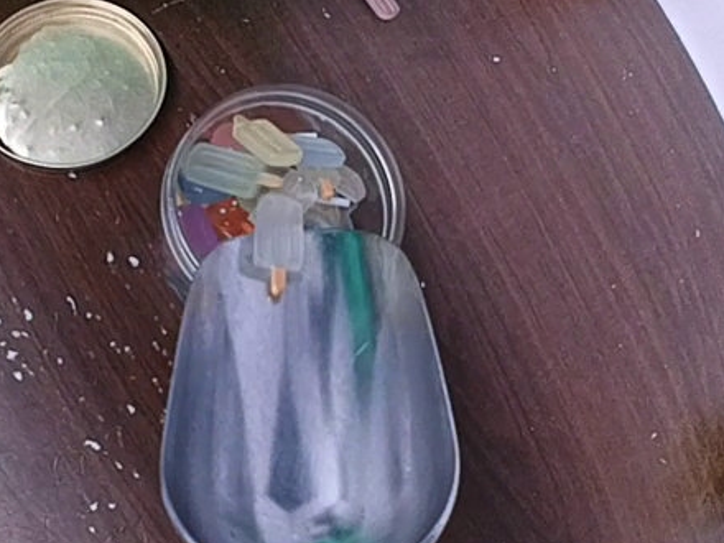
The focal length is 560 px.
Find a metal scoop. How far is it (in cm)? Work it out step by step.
Position in the image: (308, 453)
Edges: (162, 477), (458, 477)
Size in the image = 458 - 162 = 296 px
Physical size ≈ 5.8 cm
Distance = focal length · physical size / size in the image = 560 · 5.8 / 296 = 11.0 cm
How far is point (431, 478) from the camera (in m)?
0.105
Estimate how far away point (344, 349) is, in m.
0.122
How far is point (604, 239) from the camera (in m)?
0.319
